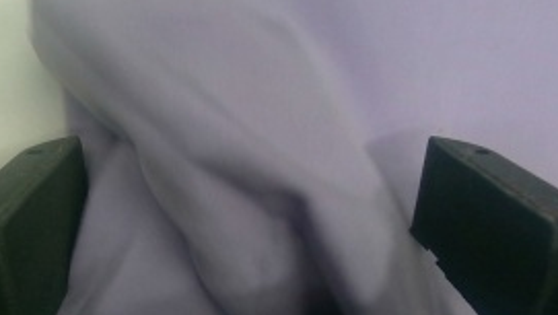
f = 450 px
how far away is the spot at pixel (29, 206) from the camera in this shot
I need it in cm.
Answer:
Along the camera's viewing axis, the spot at pixel (29, 206) is 6.9 centimeters out.
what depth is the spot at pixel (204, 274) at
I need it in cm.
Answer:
The spot at pixel (204, 274) appears at a camera distance of 8.7 centimeters.
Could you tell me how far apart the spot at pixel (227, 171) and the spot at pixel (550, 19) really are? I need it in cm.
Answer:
The distance of the spot at pixel (227, 171) from the spot at pixel (550, 19) is about 10.0 centimeters.
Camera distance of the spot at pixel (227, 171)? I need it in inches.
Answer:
The spot at pixel (227, 171) appears at a camera distance of 3.5 inches.
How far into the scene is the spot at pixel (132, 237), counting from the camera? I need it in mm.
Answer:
The spot at pixel (132, 237) appears at a camera distance of 87 millimeters.
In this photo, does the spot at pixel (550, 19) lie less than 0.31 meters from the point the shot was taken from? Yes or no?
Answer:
yes
